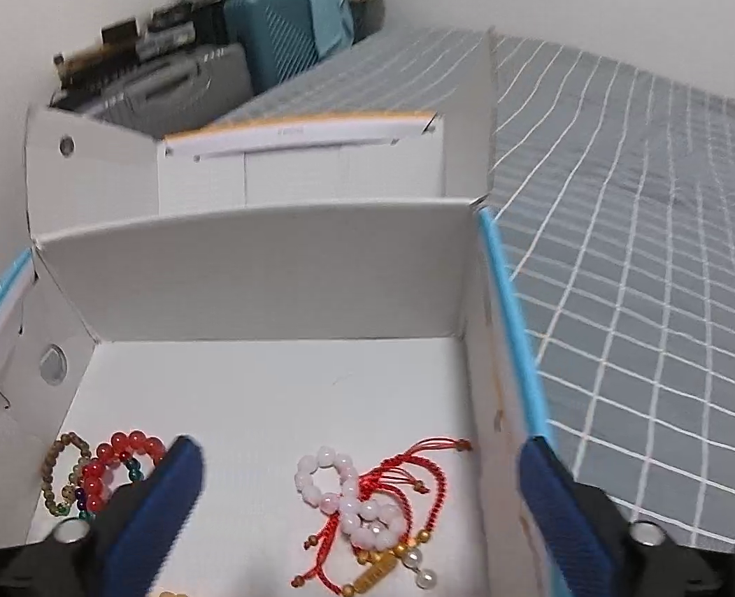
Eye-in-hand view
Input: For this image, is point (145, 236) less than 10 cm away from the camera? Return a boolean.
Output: False
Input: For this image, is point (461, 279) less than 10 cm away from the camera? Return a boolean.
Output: False
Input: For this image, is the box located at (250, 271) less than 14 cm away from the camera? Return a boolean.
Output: False
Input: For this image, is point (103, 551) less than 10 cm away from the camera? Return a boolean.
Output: True
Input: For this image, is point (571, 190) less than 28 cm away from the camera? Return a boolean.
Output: False
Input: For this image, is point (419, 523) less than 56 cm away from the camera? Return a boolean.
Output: True
